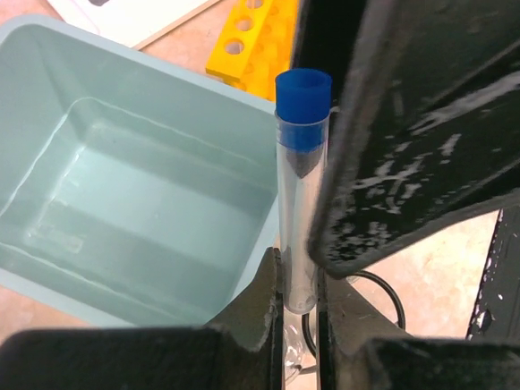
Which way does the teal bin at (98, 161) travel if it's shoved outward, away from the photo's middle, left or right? left
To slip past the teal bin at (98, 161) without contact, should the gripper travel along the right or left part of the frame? right
